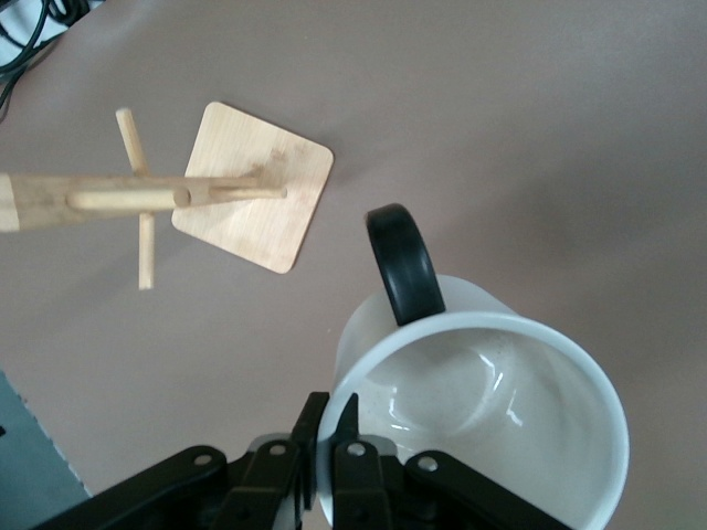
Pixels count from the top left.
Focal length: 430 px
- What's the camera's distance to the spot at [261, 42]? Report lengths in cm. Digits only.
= 48.5
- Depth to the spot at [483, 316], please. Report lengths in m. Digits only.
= 0.127
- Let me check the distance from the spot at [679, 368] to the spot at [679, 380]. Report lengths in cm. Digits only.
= 1.6
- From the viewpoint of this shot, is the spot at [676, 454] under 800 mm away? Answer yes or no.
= yes
